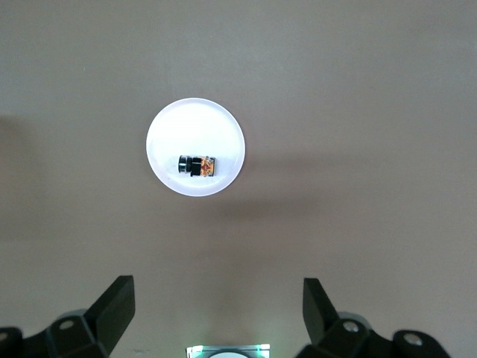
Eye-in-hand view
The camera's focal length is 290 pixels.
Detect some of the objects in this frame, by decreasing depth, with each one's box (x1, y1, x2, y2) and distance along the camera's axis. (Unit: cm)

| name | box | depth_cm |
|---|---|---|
| white round plate | [146, 98, 245, 197] | 54.7 |
| small black-capped bottle | [178, 155, 215, 177] | 54.0 |

